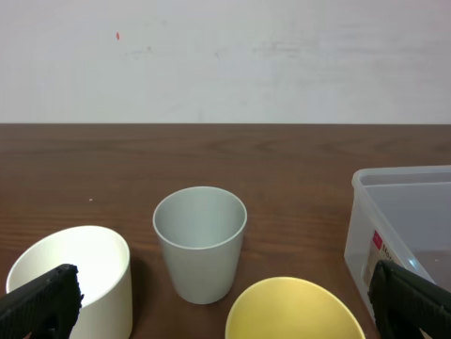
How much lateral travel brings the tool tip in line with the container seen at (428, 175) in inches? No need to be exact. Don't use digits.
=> seven inches right
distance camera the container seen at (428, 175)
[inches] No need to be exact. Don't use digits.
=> eleven inches
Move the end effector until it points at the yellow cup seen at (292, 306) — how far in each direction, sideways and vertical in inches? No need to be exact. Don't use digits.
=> two inches right; four inches down
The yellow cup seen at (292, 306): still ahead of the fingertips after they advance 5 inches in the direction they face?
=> no
